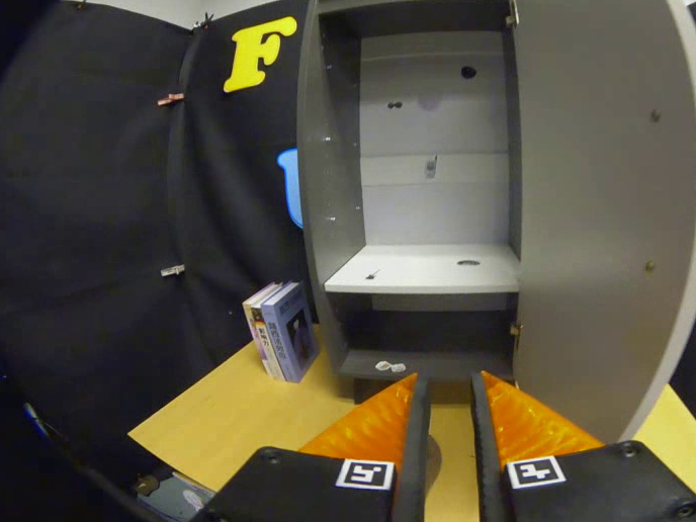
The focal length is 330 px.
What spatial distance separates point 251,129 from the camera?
1001 millimetres

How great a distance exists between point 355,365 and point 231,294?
751mm

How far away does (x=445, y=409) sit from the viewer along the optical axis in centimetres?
58.9

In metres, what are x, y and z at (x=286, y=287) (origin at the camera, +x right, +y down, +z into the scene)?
(-0.152, 0.075, 0.802)

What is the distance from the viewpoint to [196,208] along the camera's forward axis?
3.785 ft

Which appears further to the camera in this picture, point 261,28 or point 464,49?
point 261,28

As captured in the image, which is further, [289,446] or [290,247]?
[290,247]

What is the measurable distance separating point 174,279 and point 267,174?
0.585m

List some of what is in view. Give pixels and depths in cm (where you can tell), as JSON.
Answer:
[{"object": "wooden bench", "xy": [241, 420], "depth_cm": 64.1}, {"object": "grey shoe cabinet", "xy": [412, 193], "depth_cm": 74.7}, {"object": "black cloth wall", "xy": [99, 212]}]

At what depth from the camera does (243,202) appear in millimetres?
1082

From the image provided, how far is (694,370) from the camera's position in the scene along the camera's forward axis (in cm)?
56.9

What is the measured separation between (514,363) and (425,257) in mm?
298

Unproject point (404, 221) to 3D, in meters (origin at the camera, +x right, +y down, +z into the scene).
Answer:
(0.132, -0.109, 0.776)

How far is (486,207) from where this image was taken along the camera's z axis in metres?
0.703

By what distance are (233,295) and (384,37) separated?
1.080 meters

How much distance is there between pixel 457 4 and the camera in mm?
393

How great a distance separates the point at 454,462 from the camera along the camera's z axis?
0.450 meters

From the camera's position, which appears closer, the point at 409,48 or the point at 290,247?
the point at 409,48
